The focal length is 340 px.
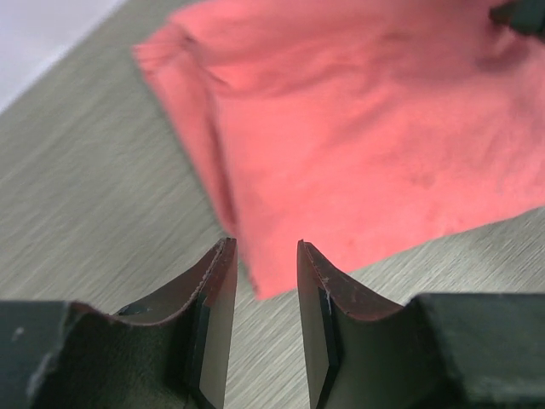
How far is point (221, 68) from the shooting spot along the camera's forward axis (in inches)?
8.44

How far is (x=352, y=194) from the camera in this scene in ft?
0.721

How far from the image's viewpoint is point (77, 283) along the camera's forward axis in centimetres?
25.8

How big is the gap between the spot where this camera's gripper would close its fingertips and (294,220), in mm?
73

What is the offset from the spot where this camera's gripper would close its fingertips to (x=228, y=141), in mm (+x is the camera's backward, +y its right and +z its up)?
(-67, -26, 60)

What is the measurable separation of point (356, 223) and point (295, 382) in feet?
0.438

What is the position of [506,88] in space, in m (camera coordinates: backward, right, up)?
(-0.207, 0.146, 0.074)

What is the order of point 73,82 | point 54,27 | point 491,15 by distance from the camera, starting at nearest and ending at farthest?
point 491,15 → point 54,27 → point 73,82

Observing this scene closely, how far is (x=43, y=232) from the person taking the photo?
0.849ft

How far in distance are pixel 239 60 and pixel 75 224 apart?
17.7 centimetres

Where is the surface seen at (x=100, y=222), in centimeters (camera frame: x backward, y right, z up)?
(-25.9, -13.5, -1.3)

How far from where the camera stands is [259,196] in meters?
0.216

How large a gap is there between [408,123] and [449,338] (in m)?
0.200

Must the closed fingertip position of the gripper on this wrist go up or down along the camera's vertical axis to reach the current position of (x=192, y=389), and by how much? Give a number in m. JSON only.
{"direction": "down", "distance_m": 0.021}

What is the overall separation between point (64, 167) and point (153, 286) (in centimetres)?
11.7

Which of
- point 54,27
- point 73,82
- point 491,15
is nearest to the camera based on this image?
point 491,15

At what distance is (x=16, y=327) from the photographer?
32 millimetres

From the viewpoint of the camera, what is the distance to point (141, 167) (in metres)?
0.259

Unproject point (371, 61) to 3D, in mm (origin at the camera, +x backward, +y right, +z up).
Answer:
(-212, 63, 92)

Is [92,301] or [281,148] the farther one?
[92,301]

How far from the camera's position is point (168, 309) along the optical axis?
0.238ft

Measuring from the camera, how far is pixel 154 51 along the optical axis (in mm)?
241

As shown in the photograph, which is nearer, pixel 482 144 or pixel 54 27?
pixel 482 144

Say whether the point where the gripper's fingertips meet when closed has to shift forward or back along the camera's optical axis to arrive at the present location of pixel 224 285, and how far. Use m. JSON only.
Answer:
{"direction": "back", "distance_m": 0.038}

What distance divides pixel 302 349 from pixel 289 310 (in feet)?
0.105

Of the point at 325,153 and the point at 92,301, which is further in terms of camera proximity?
the point at 92,301

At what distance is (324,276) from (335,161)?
0.132 meters
